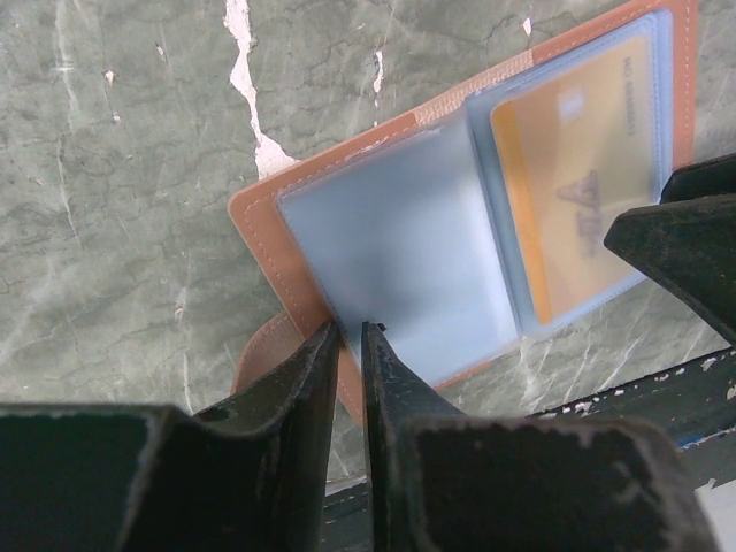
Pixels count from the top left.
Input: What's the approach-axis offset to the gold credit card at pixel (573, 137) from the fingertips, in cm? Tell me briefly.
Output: About 4.8 cm along the axis.
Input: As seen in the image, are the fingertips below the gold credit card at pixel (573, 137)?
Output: Yes.
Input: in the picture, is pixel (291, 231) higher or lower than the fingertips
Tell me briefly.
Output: Pixel (291, 231) is higher in the picture.
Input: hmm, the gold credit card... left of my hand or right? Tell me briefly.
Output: Looks like right.
